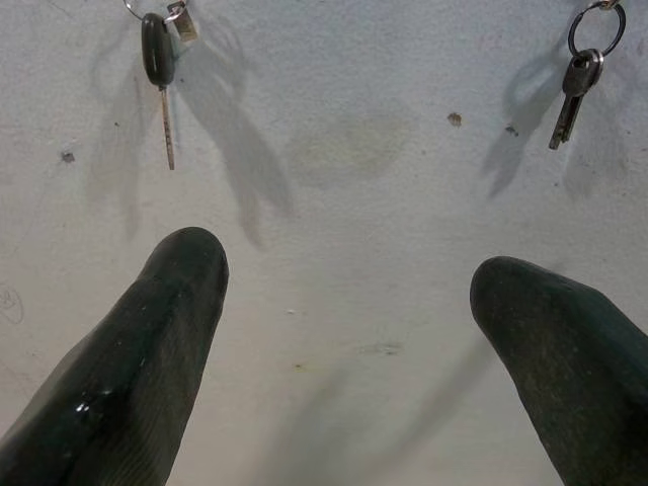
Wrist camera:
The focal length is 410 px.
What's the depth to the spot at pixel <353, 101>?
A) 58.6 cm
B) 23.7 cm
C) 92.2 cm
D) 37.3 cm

B

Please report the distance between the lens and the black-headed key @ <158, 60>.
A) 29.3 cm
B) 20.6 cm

B

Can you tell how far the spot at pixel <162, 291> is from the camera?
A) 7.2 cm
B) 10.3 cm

A

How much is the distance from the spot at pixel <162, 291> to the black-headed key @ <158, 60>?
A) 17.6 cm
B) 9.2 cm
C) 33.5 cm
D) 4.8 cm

A

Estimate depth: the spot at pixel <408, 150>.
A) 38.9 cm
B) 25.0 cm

B

